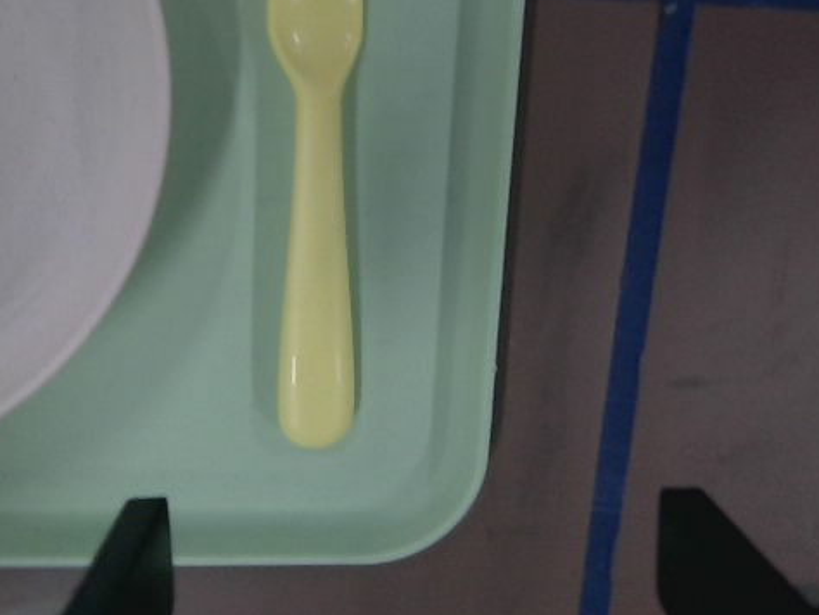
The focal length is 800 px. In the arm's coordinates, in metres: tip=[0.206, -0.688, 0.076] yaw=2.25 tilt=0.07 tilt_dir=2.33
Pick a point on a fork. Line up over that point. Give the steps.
Fork: at (317, 18)
Where the gripper would land: (373, 395)
Offset right in the image ≈ -0.013 m
Offset up in the image ≈ 0.107 m
Image right, in the arm's axes = (cos(yaw), sin(yaw)) = (cos(2.25), sin(2.25)) = (-0.628, 0.778)
Image up, in the arm's axes = (-sin(yaw), cos(yaw)) = (-0.778, -0.628)
Move = offset right × image right + offset up × image up = -0.013 × (-0.628, 0.778) + 0.107 × (-0.778, -0.628) = (-0.075, -0.077) m
Goal = tip + move = (0.206, -0.688) + (-0.075, -0.077) = (0.131, -0.765) m
Length of the move = √((-0.075)² + (-0.077)²) = 0.107 m
Lined up already (within 0.02 m)? 0.107 ≥ 0.02, so no
